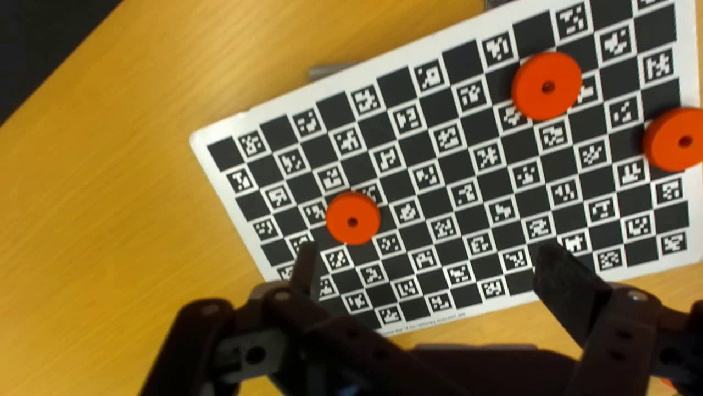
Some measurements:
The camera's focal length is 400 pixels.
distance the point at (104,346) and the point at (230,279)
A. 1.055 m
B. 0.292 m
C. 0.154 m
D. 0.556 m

C

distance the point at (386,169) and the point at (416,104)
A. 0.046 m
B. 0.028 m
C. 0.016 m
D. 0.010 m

A

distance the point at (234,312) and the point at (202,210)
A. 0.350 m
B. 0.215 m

B

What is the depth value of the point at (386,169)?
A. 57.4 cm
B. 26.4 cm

B

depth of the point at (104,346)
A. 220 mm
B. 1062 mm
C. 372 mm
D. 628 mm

C

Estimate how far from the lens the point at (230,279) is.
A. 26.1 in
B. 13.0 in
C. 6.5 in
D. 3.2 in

B

